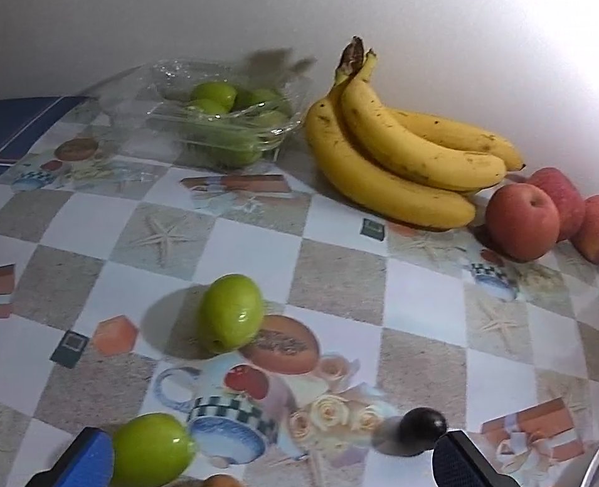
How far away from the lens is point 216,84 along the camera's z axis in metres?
0.39

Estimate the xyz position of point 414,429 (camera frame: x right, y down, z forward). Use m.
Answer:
(0.066, 0.100, 0.189)

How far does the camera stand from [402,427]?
196 mm

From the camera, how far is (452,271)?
0.30 metres

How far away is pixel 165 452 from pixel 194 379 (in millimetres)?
60

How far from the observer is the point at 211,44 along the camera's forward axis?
1.301 feet

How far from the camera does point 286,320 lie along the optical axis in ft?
0.81

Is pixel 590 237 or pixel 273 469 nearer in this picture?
pixel 273 469

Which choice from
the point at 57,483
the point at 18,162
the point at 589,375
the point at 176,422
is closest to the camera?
the point at 57,483

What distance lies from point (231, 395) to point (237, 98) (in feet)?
1.02

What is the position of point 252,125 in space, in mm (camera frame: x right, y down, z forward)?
(-39, -103, 321)

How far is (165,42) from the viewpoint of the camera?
15.61 inches

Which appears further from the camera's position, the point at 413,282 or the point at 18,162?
the point at 18,162

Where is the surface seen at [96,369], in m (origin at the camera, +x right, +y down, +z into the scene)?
(-0.124, 0.073, 0.202)

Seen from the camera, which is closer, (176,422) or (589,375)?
(176,422)

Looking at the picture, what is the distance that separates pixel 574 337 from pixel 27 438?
1.416 feet

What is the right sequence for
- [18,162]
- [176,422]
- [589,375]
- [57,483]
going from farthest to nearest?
1. [18,162]
2. [589,375]
3. [176,422]
4. [57,483]

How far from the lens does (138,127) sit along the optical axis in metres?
0.34

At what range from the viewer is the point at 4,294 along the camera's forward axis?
22.4 cm

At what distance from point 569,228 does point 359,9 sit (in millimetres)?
314

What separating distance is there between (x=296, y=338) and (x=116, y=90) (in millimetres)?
311

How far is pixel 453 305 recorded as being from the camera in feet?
0.91

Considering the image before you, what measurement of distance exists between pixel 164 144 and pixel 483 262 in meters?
0.32
